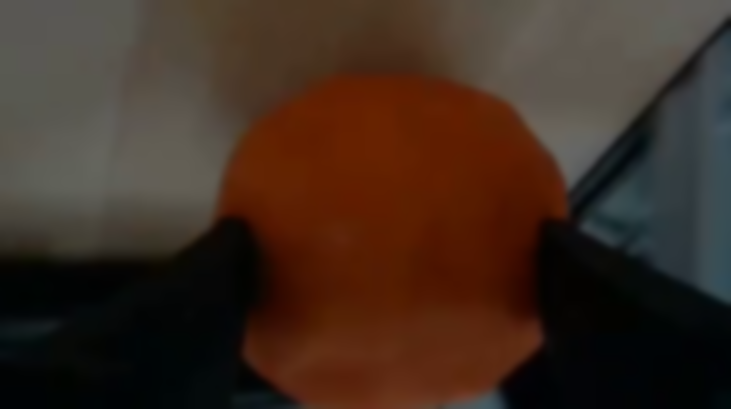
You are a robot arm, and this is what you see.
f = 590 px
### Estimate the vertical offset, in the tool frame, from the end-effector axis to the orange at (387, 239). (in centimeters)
Shift 0.8 cm up to line up.

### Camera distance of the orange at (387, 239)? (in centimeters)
Roughly 9.6 cm from the viewpoint.

